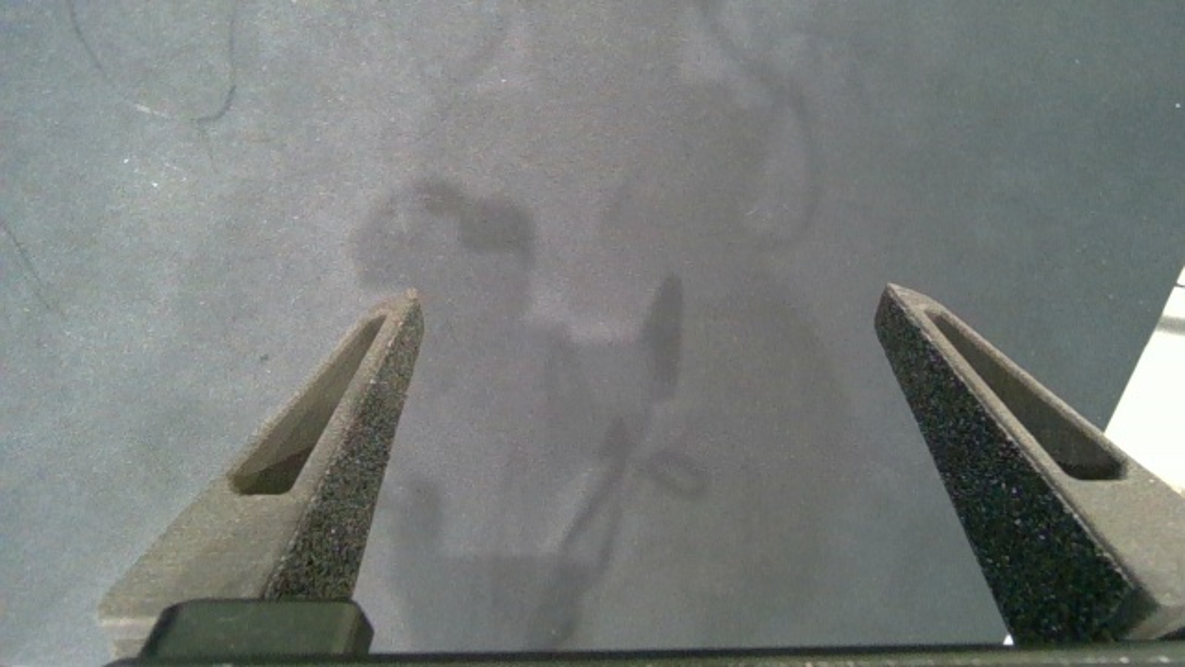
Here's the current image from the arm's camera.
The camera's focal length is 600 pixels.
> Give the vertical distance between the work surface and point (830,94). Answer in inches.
It's 0.0 inches up.
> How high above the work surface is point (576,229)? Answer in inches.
It's 0.0 inches up.
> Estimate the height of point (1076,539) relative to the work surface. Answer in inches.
Its height is 7.3 inches.
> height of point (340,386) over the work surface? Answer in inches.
It's 5.4 inches up.
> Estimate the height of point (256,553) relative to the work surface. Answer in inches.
It's 6.5 inches up.
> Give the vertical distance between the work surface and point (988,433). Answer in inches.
It's 6.6 inches up.
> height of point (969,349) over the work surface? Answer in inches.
It's 6.0 inches up.
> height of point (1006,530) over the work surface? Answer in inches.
It's 6.8 inches up.
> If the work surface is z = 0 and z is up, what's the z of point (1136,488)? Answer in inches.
Its height is 7.2 inches.
